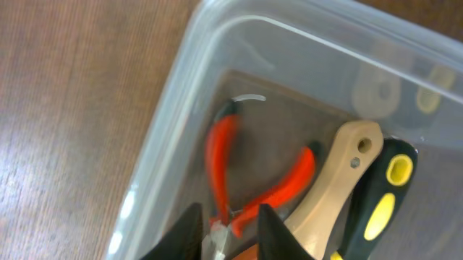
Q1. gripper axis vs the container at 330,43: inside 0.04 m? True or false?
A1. false

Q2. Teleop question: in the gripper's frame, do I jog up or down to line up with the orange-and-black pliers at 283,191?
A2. down

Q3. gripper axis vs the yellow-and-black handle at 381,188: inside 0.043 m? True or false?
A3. false

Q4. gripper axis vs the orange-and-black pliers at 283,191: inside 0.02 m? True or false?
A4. false

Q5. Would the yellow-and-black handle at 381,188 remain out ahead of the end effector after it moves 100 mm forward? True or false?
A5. false

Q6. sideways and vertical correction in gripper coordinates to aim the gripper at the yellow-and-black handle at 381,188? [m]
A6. right by 0.101 m; down by 0.029 m

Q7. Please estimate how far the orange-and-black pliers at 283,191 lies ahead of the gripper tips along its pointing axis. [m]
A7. around 0.059 m

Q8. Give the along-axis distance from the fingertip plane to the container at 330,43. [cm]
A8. around 10.4 cm

